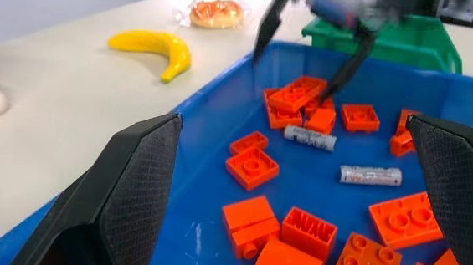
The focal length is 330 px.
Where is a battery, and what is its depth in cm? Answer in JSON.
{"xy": [312, 139], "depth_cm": 29.1}
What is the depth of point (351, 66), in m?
0.30
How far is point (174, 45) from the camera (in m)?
0.45
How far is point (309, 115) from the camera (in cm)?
32.5
